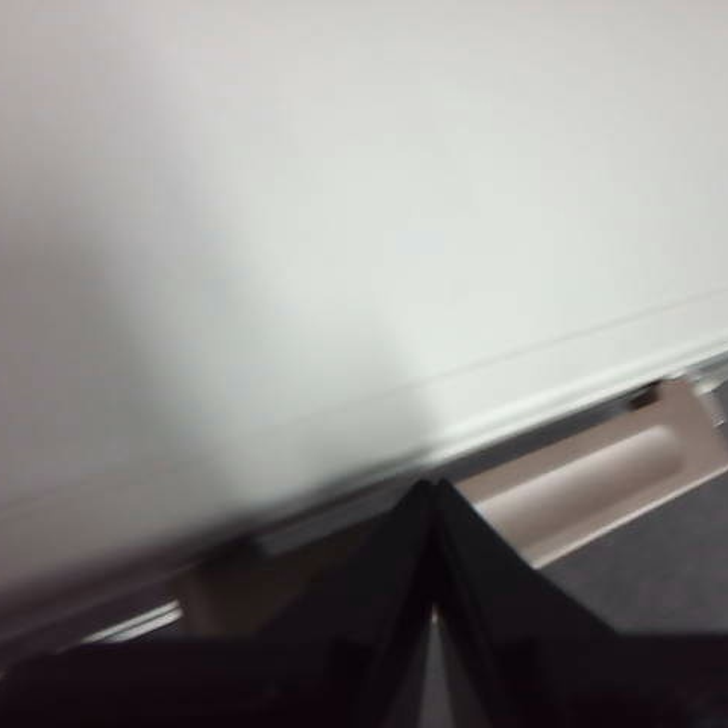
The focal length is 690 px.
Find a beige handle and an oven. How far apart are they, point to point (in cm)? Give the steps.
Beige handle: pixel (602, 476), depth ≈ 15.2 cm
Oven: pixel (390, 228), depth ≈ 14.3 cm
Gap in the image plane ≈ 7.1 cm
Depth gap = 15.2 − 14.3 = 0.9 cm
Straight-line distance = √(gap in the image plane² + depth gap²) = √(7.1² + 0.9²) = 7.2 cm
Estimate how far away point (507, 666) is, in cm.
6.7
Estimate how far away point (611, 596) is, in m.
0.363
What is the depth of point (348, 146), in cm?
14.6
